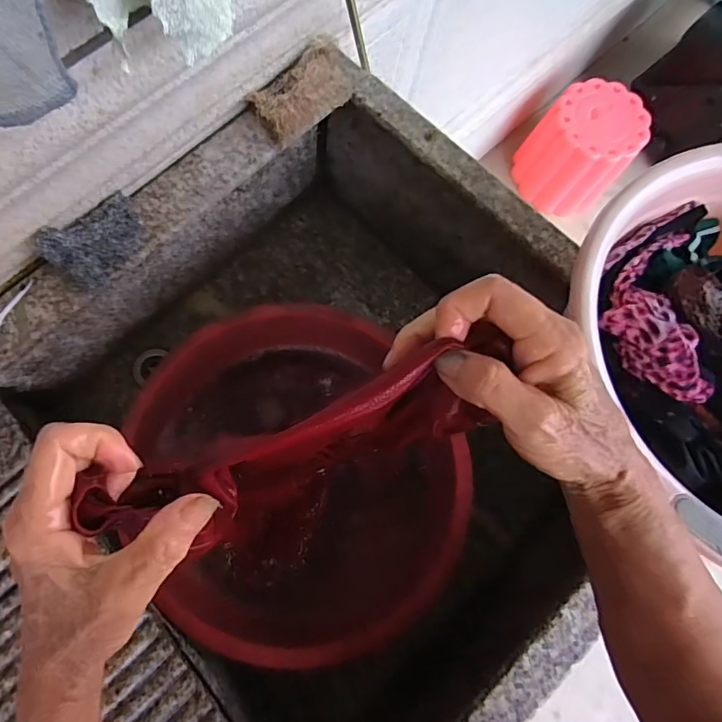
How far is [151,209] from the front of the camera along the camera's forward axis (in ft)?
1.57

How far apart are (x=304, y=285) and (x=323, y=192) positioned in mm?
149

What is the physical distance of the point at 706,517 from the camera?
0.33 metres

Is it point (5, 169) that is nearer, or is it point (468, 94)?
point (5, 169)

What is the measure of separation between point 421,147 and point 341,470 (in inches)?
14.99

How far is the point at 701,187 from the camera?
44.0 centimetres

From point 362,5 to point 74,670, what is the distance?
2.132 ft

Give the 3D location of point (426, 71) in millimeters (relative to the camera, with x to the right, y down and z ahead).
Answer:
(93, -446, 787)

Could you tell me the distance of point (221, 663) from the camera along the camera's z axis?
1.541 ft

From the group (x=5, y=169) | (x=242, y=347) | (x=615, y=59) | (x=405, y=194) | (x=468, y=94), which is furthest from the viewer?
(x=615, y=59)

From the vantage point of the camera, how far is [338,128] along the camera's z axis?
62.8cm

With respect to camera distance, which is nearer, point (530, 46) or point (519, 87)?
point (530, 46)

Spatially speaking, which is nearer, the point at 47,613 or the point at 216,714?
the point at 47,613

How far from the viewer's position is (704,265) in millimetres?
403

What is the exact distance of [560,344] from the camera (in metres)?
0.23

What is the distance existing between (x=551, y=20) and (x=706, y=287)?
0.89m

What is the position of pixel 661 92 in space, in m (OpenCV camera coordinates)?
(0.727, -0.663, 1.337)

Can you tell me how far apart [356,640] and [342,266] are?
1.567 feet

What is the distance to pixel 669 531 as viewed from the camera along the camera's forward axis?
253 millimetres

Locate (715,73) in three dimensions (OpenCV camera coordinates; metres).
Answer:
(0.796, -0.656, 1.258)

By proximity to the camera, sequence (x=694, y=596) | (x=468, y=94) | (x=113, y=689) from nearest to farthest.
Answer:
1. (x=694, y=596)
2. (x=113, y=689)
3. (x=468, y=94)

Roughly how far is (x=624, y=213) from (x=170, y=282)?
0.51 metres

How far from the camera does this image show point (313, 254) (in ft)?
2.39
